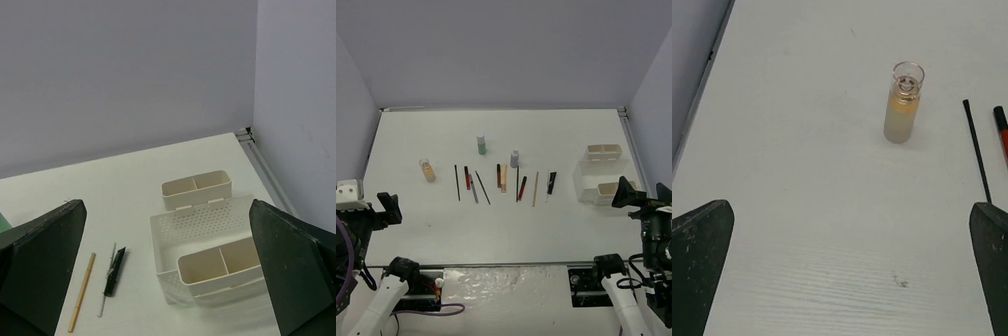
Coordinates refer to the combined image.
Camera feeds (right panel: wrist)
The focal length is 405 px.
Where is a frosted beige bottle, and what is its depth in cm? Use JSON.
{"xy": [904, 103], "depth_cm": 44.8}
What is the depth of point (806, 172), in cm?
49.8
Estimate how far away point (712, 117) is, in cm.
53.2
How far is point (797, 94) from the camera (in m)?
0.55
